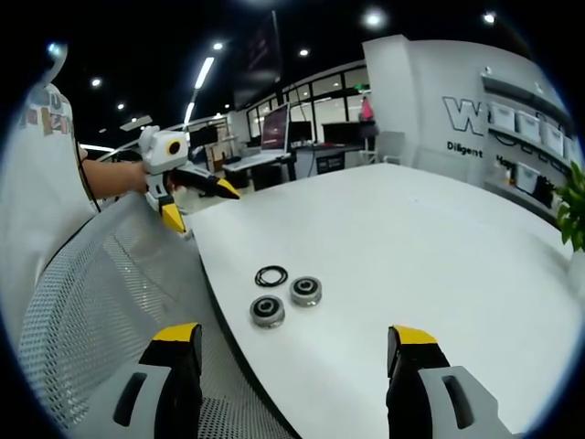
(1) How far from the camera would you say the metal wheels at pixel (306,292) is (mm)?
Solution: Around 237 millimeters
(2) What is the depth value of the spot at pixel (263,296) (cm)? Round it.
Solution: Around 23 centimeters
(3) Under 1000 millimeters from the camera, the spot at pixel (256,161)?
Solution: Yes
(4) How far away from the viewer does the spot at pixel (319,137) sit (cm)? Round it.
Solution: Around 361 centimeters
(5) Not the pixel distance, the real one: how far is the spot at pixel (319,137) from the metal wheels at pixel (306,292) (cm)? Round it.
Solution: Around 394 centimeters
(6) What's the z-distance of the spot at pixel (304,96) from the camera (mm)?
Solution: Around 3363 millimeters
